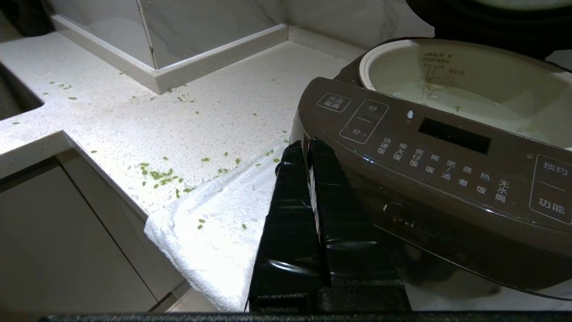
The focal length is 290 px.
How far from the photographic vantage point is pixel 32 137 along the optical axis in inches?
18.24

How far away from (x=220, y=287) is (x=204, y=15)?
530mm

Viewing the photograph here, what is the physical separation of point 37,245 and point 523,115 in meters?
0.849

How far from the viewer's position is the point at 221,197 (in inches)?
15.07

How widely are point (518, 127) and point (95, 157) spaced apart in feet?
1.972

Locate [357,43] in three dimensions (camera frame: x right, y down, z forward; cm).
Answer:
(16.8, -29.1, 70.5)

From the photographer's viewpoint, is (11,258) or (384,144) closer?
(384,144)

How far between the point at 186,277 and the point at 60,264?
1.619ft

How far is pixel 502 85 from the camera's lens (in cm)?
37.8

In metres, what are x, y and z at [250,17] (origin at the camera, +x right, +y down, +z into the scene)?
(-0.092, -0.348, 0.690)

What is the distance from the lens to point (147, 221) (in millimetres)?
361

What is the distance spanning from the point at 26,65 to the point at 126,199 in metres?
0.489

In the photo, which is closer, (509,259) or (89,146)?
(509,259)

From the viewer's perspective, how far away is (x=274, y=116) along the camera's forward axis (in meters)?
0.537

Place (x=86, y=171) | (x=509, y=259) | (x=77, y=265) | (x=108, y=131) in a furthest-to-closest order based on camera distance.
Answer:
(x=77, y=265)
(x=86, y=171)
(x=108, y=131)
(x=509, y=259)

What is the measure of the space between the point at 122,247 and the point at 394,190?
77.7cm

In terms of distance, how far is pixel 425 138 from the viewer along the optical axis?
187mm

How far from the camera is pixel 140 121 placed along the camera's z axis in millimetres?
506

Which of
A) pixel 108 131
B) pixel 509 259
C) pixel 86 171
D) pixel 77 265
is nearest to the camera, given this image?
pixel 509 259

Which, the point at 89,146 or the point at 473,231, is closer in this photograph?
the point at 473,231

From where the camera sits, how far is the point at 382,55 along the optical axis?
353 millimetres

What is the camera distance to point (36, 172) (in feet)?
1.622

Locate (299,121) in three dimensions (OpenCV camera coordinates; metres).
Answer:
(0.008, -0.031, 0.216)
